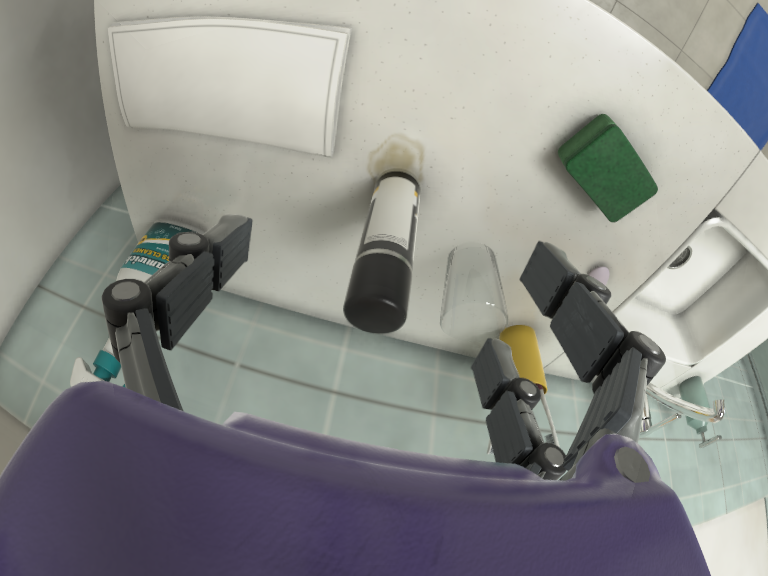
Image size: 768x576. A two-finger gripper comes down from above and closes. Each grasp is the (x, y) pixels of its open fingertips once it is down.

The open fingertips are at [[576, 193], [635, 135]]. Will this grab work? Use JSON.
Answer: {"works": true}

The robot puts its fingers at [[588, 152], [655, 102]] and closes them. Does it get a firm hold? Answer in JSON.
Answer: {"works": false, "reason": "finger_hits_object"}

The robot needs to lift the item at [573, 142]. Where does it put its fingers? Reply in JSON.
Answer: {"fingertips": [[574, 190], [638, 140]]}

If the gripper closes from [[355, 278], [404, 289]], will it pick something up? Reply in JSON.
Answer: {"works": false, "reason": "too_narrow"}

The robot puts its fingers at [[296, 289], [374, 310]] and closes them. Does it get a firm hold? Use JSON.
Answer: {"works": false, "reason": "slips"}

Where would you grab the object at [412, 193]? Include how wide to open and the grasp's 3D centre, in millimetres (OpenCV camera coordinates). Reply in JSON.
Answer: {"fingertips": [[336, 276], [423, 292]], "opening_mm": 67, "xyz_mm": [-3, -3, 265]}

